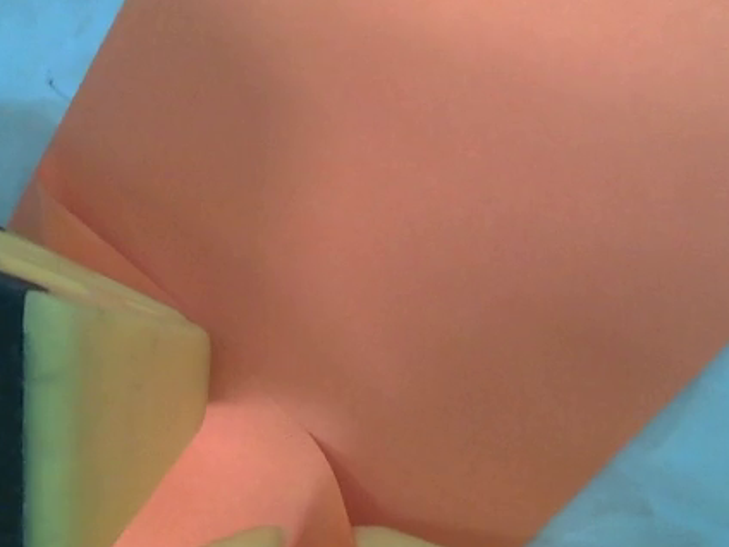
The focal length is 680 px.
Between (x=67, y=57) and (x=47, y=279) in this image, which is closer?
(x=47, y=279)

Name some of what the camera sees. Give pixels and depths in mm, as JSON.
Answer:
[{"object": "paper", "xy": [489, 193], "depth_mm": 87}]

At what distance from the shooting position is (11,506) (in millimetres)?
60

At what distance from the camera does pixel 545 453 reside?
8.5cm

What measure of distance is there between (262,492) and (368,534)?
0.020 metres

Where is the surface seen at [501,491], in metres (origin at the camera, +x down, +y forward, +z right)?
(0.028, 0.087, 0.017)

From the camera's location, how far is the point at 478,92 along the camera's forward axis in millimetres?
87

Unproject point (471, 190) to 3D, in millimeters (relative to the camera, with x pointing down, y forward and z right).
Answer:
(-10, 87, 13)

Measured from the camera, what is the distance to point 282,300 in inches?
3.79

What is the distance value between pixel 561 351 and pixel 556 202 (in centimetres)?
1.8

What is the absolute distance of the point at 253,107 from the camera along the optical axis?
97 mm

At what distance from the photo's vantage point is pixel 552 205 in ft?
0.276

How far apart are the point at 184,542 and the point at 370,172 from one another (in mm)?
64

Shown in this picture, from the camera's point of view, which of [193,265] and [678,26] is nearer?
[678,26]

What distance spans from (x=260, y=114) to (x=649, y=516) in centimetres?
7.3

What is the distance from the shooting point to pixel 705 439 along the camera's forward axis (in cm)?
7.9

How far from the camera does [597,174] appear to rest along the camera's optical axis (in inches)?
3.25
